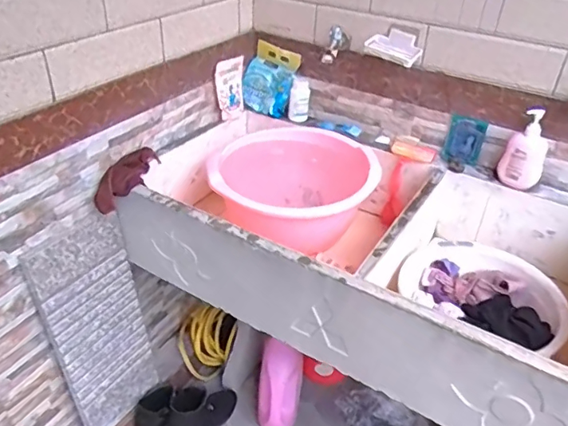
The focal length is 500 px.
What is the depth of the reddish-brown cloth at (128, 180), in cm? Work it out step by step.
Opposite edges: (94, 204), (155, 151)
Real size: about 18.7 cm
Size in pixels = sqrt((155 - 94)^2 + (204 - 151)^2) = 81 px
Distance = focal length * real size / size in pixels = 500 * 18.7 / 81 = 115.4 cm
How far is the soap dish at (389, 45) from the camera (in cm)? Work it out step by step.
Opposite edges: (369, 38), (421, 55)
Real size: about 13.6 cm
Size in pixels = sqrt((421 - 369)^2 + (55 - 38)^2) = 55 px
Distance = focal length * real size / size in pixels = 500 * 13.6 / 55 = 123.6 cm
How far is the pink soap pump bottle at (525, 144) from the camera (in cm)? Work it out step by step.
Opposite edges: (545, 109), (507, 186)
Real size: about 20.1 cm
Size in pixels = sqrt((545 - 507)^2 + (186 - 109)^2) = 86 px
Distance = focal length * real size / size in pixels = 500 * 20.1 / 86 = 116.9 cm
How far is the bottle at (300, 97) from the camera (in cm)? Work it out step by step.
Opposite edges: (301, 77), (297, 122)
Real size: about 13.2 cm
Size in pixels = sqrt((301 - 297)^2 + (122 - 77)^2) = 45 px
Distance = focal length * real size / size in pixels = 500 * 13.2 / 45 = 146.7 cm
